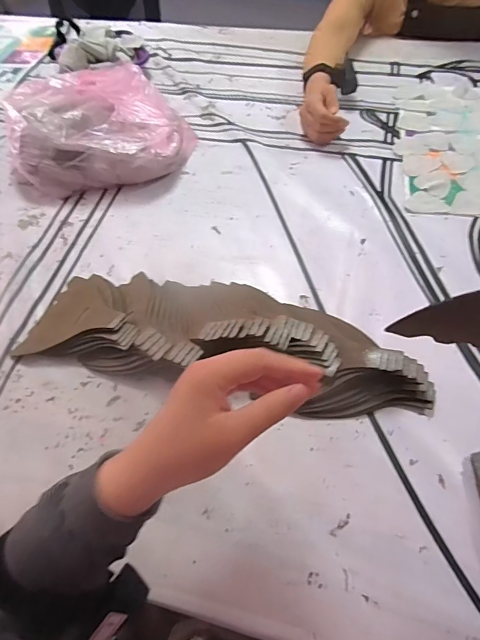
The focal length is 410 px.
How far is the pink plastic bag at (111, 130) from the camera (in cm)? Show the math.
Edges: (10, 157), (189, 125)
Physical size ~ 32.3 cm
Apparent size = sqrt((189 - 10)**2 + (157 - 125)**2) = 182 px
Depth = focal length * physical size / apparent size = 410 * 32.3 / 182 = 72.8 cm
